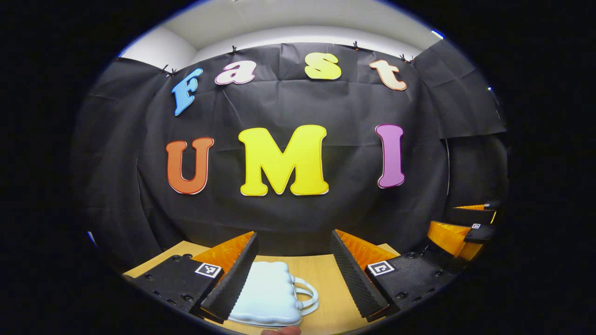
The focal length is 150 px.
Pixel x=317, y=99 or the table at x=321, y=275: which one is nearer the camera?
The table at x=321, y=275
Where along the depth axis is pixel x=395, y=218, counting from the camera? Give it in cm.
51.7 centimeters
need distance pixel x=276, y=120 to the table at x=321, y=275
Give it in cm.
69.8 centimeters
